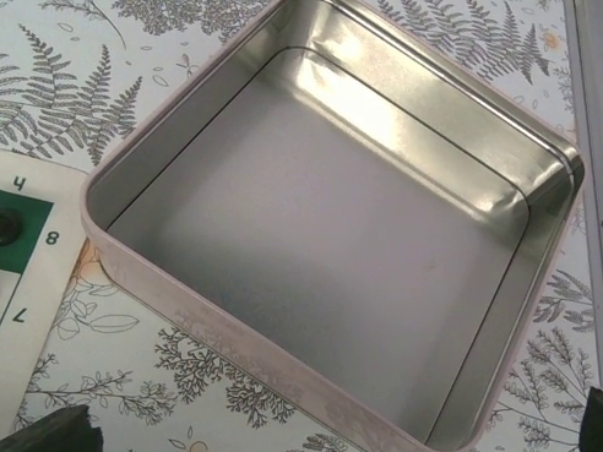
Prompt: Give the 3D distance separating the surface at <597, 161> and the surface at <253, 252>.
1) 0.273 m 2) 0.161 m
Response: 1

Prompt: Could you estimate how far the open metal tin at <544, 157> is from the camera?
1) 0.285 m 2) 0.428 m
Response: 1

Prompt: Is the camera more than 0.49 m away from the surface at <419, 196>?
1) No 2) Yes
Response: 1

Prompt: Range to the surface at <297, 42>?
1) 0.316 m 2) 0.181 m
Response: 1

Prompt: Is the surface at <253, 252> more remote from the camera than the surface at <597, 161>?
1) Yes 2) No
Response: 2

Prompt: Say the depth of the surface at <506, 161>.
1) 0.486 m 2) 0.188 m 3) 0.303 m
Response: 3

